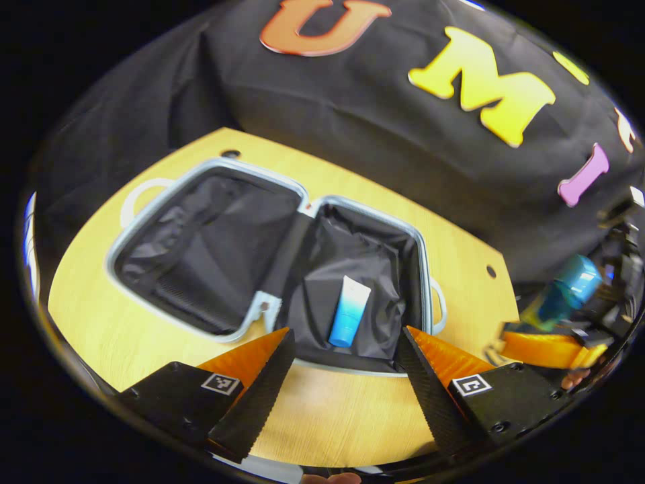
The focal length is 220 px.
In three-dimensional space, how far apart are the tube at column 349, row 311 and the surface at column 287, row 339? About 16.6 centimetres
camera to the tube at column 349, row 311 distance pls About 27.8 centimetres
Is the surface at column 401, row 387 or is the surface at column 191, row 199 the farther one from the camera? The surface at column 191, row 199
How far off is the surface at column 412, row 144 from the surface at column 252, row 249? About 44.6 centimetres
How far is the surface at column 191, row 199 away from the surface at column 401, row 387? About 45.3 centimetres
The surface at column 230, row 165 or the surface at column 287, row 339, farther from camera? The surface at column 230, row 165
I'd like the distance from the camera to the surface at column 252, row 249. About 27.4 centimetres
